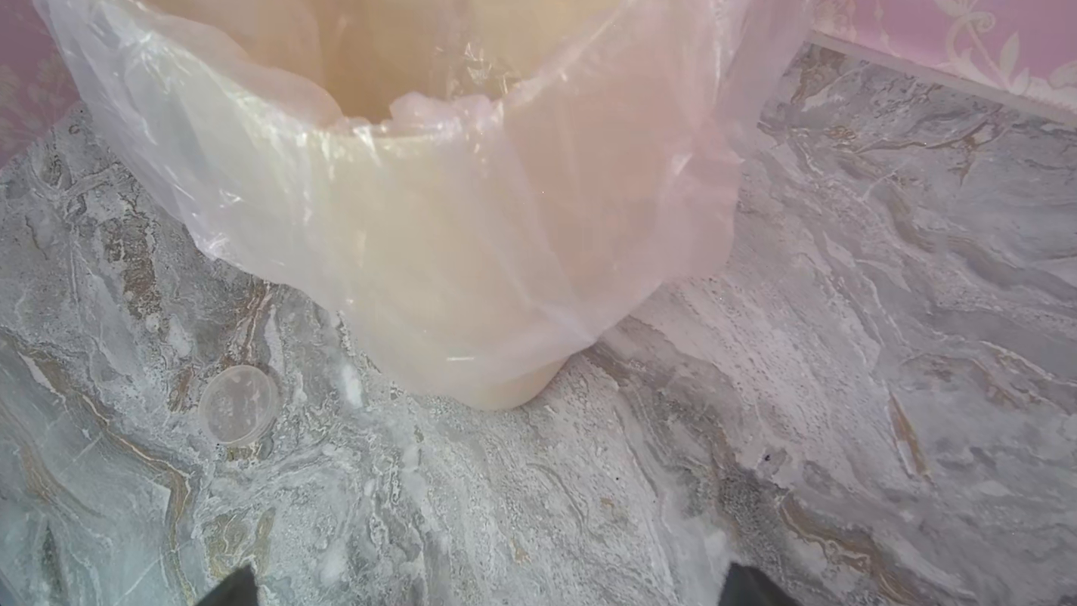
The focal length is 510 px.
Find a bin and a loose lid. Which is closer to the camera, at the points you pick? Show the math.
Bin: at (467, 241), depth: about 12.6 cm
Loose lid: at (236, 406), depth: about 37.9 cm
Compare the depths: 12.6 < 37.9
Answer: bin
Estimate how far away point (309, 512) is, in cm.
34.1
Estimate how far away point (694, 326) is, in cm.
36.8
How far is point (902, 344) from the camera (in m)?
0.346
